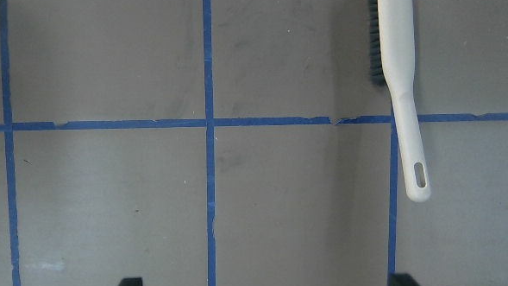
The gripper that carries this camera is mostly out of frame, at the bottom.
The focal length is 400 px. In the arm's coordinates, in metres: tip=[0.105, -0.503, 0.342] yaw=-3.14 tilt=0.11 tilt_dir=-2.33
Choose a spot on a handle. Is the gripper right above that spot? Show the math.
Handle: pixel (415, 168)
Spot straight below the gripper: (224, 180)
Error right in the picture ≈ 0.216 m
Error up in the picture ≈ 0.015 m
Picture right, in the arm's axes = (cos(yaw), sin(yaw)) = (cos(-3.14), sin(-3.14)) = (-1.000, -0.002)
Picture up, in the arm's axes = (-sin(yaw), cos(yaw)) = (0.002, -1.000)
Move = error right · picture right + error up · picture up = 0.216 · (-1.000, -0.002) + 0.015 · (0.002, -1.000) = (-0.216, -0.015) m
Target = tip + move = (0.105, -0.503) + (-0.216, -0.015) = (-0.111, -0.518) m
Length of the move = √((-0.216)² + (-0.015)²) = 0.217 m
Lined up (within 0.02 m)? 0.217 ≥ 0.02, so no
